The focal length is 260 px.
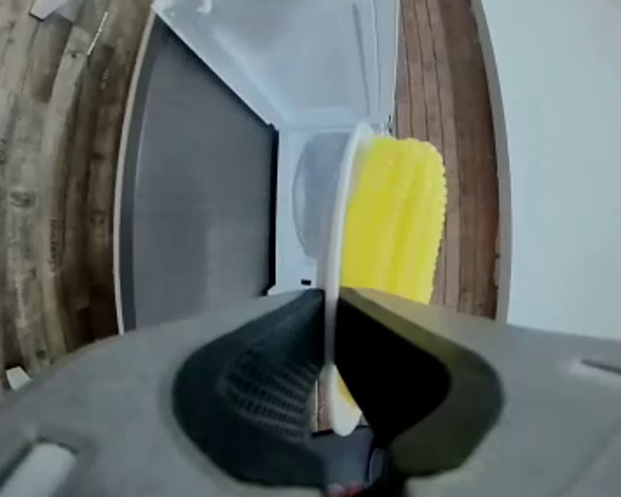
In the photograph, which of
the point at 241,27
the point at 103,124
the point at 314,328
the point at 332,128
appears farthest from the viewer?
the point at 103,124

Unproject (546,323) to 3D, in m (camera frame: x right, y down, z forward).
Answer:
(0.800, 0.321, 0.749)

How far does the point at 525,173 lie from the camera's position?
0.681 meters

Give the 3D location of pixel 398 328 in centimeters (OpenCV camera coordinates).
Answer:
(2.7, 2.6, 8.3)

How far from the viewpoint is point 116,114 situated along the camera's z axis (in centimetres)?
80.4

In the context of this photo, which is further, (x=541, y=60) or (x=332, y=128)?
(x=541, y=60)

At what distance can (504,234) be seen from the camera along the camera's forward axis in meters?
0.779

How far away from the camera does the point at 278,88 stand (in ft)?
1.110

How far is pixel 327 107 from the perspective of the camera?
403mm

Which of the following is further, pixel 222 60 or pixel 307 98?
pixel 307 98

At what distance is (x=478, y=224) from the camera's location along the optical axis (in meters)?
0.863

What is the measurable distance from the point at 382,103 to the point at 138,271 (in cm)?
40.1

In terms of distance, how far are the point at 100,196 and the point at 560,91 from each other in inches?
67.92

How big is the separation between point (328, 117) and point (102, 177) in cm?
89.5

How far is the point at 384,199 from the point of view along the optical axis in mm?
120

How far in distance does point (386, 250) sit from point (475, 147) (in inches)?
37.94

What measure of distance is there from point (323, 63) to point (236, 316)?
1.012 ft

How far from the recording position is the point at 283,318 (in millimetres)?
94

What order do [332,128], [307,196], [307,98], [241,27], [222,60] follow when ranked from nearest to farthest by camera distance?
[241,27] → [222,60] → [307,98] → [332,128] → [307,196]

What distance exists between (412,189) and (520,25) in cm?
113.7

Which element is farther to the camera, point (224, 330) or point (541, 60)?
point (541, 60)

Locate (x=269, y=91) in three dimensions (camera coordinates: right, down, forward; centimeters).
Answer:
(-6.7, -23.4, 34.9)

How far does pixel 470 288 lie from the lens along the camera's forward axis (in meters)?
0.915
